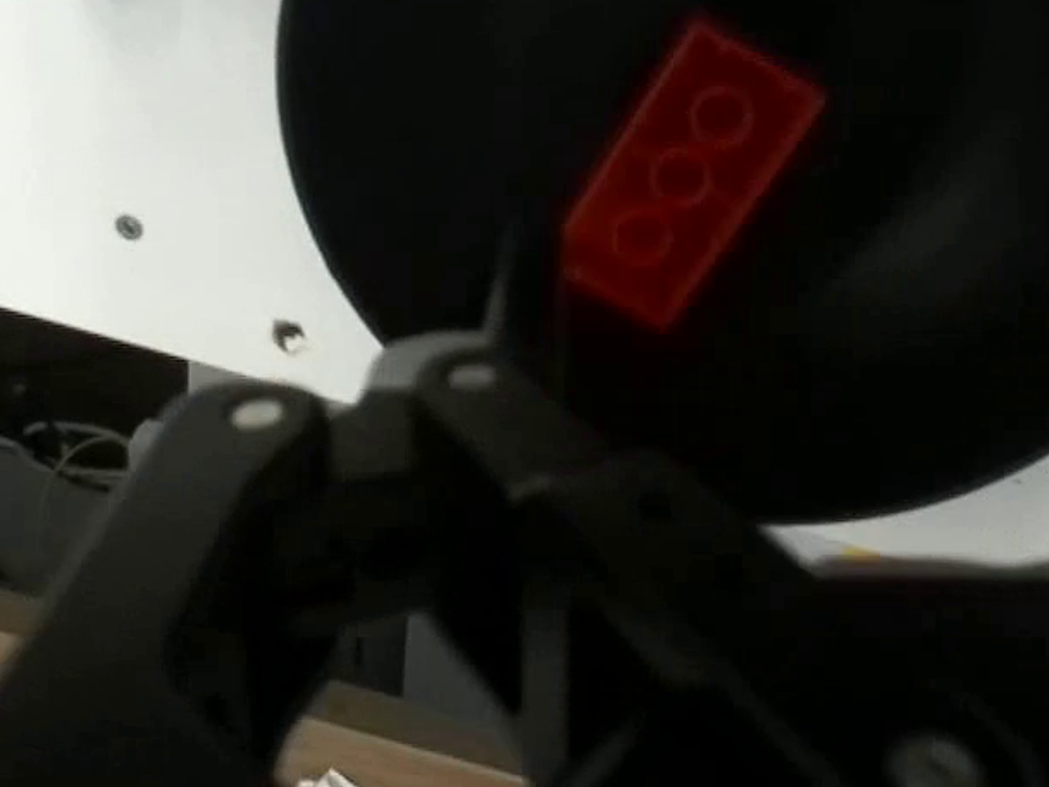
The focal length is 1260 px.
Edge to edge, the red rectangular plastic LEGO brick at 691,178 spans 3.2 centimeters.
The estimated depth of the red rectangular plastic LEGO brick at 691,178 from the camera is 26.0 centimeters.
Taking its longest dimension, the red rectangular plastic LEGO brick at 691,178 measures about 6.4 centimeters.
